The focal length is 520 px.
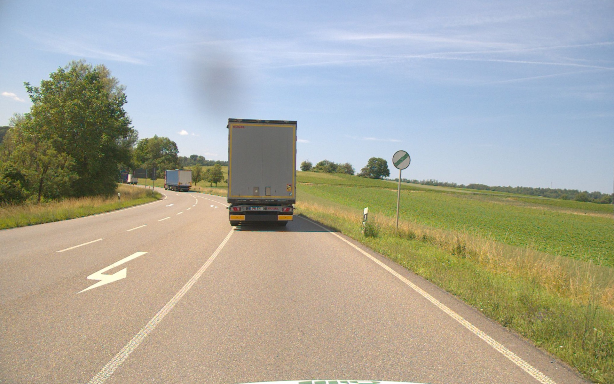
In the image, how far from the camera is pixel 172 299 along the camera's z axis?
283 inches

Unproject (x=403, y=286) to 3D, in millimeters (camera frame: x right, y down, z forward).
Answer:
(1497, 1512, 8424)

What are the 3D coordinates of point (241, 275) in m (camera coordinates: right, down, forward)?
(-1.26, 1.47, 9.24)

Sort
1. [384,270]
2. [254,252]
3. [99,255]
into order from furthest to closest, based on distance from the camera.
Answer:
[254,252] → [99,255] → [384,270]

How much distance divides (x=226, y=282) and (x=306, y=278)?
142 centimetres

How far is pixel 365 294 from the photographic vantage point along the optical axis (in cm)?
775

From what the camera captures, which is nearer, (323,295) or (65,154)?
(323,295)

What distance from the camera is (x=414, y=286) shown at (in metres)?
8.47

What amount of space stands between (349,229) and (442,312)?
1278 centimetres

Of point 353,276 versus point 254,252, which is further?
point 254,252

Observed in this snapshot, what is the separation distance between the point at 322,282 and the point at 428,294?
72.9 inches

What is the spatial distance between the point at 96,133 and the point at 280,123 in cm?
3918

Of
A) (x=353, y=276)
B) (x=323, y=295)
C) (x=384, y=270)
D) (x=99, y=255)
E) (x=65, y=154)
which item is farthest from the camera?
(x=65, y=154)

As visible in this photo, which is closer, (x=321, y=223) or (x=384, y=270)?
(x=384, y=270)

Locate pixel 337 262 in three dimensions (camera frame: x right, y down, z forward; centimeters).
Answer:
(55, 152, 1121)

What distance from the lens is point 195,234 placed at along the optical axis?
56.8ft

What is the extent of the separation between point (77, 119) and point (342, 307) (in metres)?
50.2

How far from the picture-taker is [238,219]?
18.6m

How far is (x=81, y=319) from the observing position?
6.03 meters

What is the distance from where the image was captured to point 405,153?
16745mm

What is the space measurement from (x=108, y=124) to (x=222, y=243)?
42.8 metres

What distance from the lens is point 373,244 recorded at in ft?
47.7

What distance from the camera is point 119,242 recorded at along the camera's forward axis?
47.3 ft
